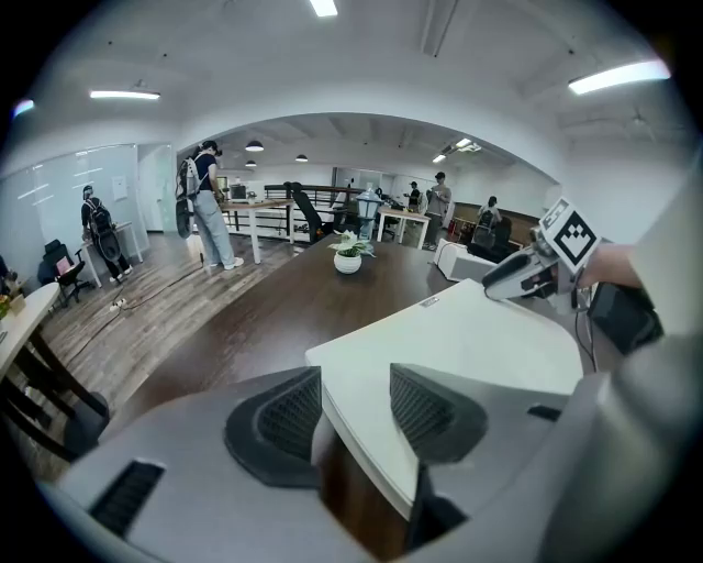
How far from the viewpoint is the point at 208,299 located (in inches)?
50.28

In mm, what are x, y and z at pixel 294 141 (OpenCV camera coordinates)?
(-1818, -4379, 4036)

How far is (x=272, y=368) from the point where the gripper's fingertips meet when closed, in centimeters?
11.7

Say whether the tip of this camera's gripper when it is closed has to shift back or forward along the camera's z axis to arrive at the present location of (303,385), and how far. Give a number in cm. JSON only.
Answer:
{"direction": "back", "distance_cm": 2.1}

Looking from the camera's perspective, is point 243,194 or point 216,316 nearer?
point 216,316

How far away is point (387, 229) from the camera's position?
3955 mm

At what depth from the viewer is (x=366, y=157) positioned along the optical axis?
426.5cm

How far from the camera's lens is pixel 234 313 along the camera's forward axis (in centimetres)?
22.1

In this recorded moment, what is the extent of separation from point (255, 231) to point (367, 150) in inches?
172.97

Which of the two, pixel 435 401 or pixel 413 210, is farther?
pixel 413 210

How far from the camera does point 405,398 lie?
0.09 m

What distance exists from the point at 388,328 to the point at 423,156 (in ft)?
19.36

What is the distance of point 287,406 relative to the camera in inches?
2.84

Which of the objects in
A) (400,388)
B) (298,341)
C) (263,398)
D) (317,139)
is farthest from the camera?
(317,139)

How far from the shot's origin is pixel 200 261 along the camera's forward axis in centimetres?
192.2

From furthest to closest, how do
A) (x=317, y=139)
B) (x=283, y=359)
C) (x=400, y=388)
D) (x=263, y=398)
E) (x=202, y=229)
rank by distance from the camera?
(x=317, y=139)
(x=202, y=229)
(x=283, y=359)
(x=400, y=388)
(x=263, y=398)

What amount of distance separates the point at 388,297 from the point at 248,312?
242 mm

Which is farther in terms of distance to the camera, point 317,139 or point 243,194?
point 317,139

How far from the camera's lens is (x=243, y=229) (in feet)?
9.61

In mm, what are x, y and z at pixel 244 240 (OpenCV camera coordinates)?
(-2065, -808, 2749)

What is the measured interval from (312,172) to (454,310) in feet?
18.81

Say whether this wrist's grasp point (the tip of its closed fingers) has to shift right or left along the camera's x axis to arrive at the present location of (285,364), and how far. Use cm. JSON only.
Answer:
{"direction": "left", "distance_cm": 8.5}

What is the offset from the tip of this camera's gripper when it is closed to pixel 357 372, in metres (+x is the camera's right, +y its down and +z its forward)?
(-0.005, 0.019, 0.015)

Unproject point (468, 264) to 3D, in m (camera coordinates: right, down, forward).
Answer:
(0.303, -0.049, 0.387)

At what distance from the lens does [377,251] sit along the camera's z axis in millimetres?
542

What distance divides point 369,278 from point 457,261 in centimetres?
23.8

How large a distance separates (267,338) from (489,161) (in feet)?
19.30
